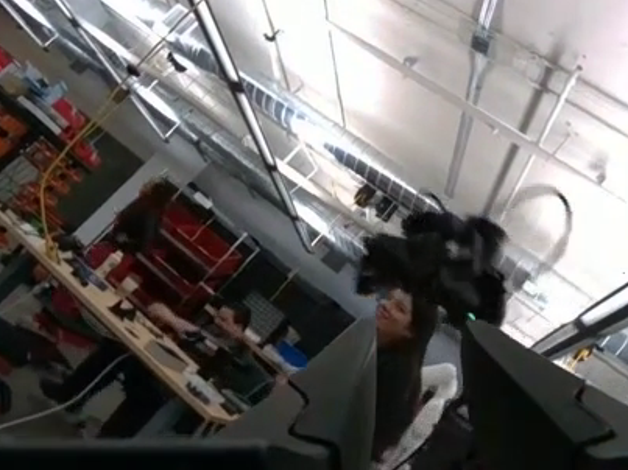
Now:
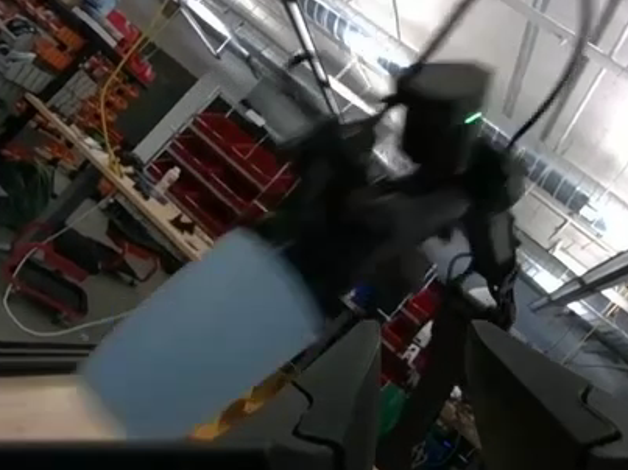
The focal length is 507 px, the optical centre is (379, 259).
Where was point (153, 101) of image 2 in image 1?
[97, 185]
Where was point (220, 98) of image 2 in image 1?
[167, 181]
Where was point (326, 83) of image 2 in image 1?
[274, 166]
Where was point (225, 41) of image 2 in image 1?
[174, 126]
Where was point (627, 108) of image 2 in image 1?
[556, 189]
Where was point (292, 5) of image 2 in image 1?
[240, 95]
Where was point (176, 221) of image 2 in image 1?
[116, 308]
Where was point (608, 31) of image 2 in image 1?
[534, 122]
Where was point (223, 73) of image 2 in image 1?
[171, 157]
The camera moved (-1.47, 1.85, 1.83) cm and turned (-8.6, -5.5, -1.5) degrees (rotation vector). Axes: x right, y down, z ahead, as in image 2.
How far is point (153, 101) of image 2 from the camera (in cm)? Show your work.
Same point in image 1: (97, 185)
Lens distortion: small
Corrected for the turn = (97, 185) rotated by (8.6, 5.5, 1.5) degrees = (152, 104)
Parallax in y = 104 − 101 = 3 px, too small to triangulate
Estimated depth ≈ 441.1 cm
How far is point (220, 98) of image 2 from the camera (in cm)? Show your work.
Same point in image 1: (167, 181)
Lens distortion: small
Corrected for the turn = (167, 181) rotated by (8.6, 5.5, 1.5) degrees = (219, 100)
Parallax in y = 100 − 98 = 2 px, too small to triangulate
Estimated depth ≈ 456.3 cm
